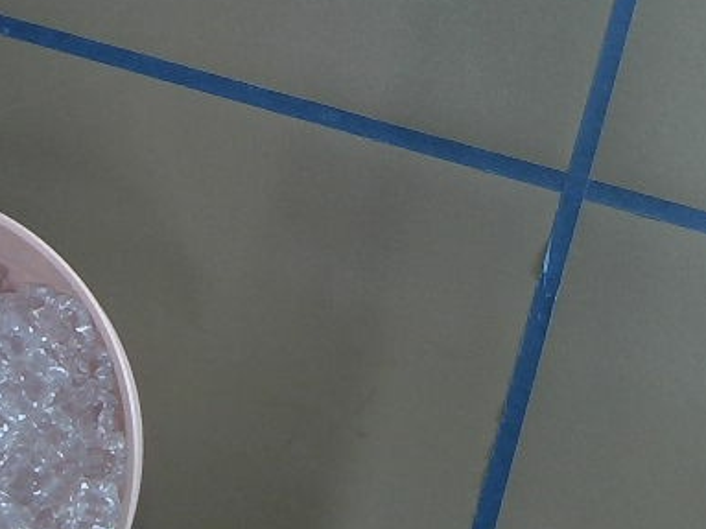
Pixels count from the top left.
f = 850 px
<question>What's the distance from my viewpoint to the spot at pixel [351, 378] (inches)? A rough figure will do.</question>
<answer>It's 16 inches away.</answer>
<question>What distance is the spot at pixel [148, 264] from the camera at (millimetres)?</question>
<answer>About 403 millimetres from the camera.</answer>
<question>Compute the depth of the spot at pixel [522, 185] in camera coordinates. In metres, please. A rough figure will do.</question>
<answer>Roughly 0.41 metres.</answer>
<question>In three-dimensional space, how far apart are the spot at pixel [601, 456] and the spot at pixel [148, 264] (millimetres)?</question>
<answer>Around 226 millimetres, point to point.</answer>
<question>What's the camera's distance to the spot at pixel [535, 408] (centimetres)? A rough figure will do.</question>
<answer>Roughly 39 centimetres.</answer>
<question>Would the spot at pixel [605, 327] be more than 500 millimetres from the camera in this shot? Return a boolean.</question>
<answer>False</answer>
